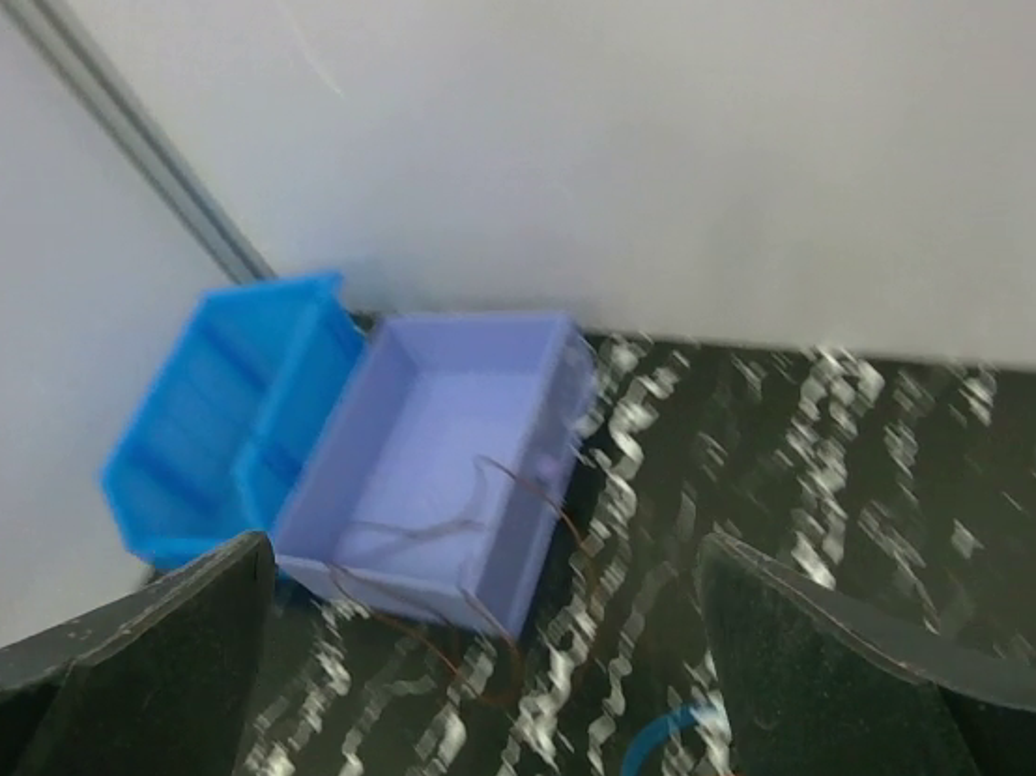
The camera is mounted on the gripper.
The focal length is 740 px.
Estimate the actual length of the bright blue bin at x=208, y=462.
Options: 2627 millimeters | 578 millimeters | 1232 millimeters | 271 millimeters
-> 271 millimeters
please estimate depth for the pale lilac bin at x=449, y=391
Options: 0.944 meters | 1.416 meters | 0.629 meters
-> 0.629 meters
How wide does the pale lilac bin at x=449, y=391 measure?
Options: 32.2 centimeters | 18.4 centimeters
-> 18.4 centimeters
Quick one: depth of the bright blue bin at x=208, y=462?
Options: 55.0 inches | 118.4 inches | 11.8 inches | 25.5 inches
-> 25.5 inches
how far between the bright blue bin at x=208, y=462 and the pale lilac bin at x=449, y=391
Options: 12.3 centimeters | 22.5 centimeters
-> 22.5 centimeters
